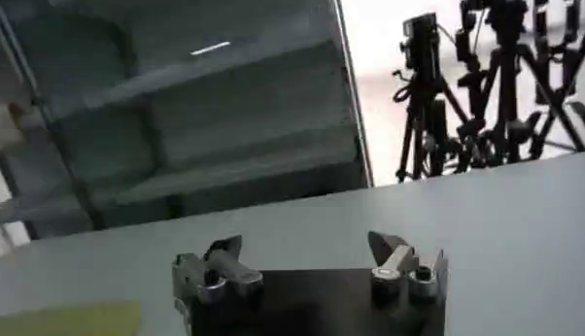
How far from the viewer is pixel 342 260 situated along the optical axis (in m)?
0.356

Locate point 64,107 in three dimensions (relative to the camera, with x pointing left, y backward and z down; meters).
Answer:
(0.769, -1.097, -0.205)

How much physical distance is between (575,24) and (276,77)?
3.483 feet

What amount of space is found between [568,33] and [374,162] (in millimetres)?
794

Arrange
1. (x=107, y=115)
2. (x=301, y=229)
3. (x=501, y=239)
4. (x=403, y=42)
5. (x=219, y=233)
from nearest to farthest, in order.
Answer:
(x=501, y=239)
(x=301, y=229)
(x=219, y=233)
(x=403, y=42)
(x=107, y=115)

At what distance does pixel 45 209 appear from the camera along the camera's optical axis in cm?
130.1

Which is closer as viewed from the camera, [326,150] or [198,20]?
[326,150]

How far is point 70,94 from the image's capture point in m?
1.127

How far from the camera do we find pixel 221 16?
52.70 inches

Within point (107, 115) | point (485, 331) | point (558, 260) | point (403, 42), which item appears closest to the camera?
point (485, 331)

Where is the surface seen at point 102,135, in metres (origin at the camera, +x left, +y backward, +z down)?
(0.720, -1.231, -0.123)

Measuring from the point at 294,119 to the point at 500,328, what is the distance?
1.198m

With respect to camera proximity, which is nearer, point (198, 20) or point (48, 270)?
point (48, 270)

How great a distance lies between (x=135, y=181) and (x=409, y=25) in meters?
1.177

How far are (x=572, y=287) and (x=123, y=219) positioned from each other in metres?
1.331

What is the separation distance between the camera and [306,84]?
1.318m

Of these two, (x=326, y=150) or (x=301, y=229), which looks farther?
(x=326, y=150)

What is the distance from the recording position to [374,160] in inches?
54.72

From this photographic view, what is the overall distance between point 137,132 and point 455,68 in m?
1.357

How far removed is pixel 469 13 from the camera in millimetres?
945

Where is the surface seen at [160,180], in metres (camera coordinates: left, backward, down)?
(0.521, -1.284, 0.048)

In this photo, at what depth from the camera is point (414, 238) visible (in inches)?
14.25

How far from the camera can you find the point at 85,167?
113.2cm
